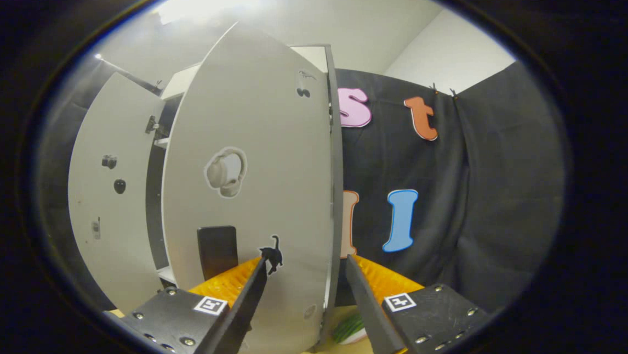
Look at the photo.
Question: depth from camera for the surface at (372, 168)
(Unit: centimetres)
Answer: The surface at (372, 168) sits about 69.5 centimetres away.

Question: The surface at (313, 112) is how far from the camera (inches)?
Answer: 11.5 inches, roughly.

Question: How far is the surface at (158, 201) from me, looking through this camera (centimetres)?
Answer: About 36.2 centimetres from the camera.

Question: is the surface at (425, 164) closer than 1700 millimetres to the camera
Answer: yes

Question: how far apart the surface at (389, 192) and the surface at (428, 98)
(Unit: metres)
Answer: approx 0.686 metres

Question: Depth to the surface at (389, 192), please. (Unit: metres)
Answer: Looks like 0.688 metres.

